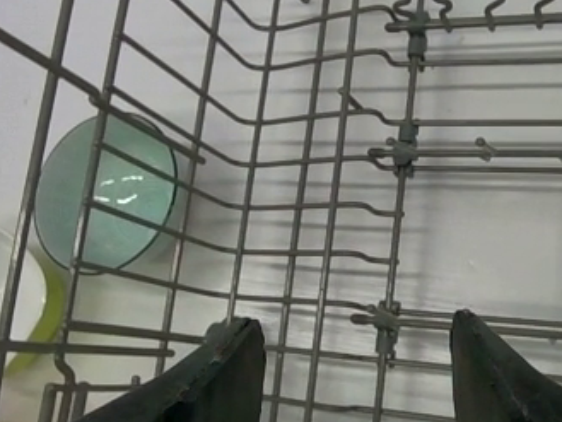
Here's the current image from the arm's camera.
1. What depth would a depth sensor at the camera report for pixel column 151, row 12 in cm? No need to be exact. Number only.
57
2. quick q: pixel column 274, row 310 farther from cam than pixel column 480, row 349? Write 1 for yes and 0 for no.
1
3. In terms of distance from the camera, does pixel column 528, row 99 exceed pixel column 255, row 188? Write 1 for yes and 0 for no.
0
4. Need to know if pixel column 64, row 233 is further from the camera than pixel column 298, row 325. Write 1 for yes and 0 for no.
1
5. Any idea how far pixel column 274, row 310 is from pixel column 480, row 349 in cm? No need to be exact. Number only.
33
